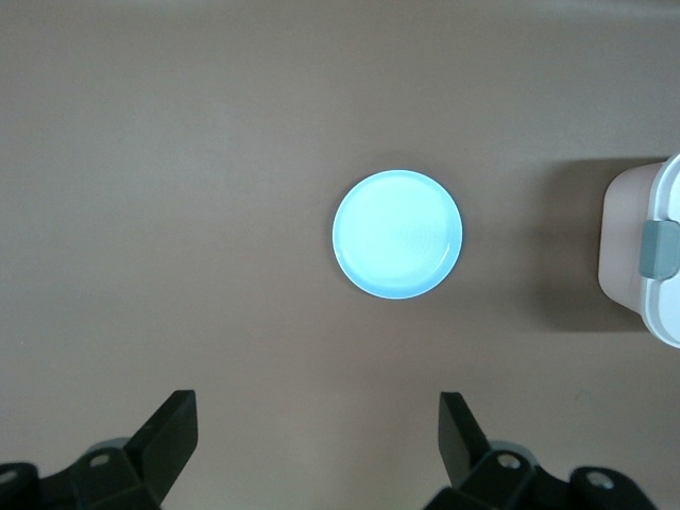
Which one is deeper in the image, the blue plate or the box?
The blue plate.

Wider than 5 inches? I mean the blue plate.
Yes.

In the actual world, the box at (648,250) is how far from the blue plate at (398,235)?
Roughly 11.9 inches.

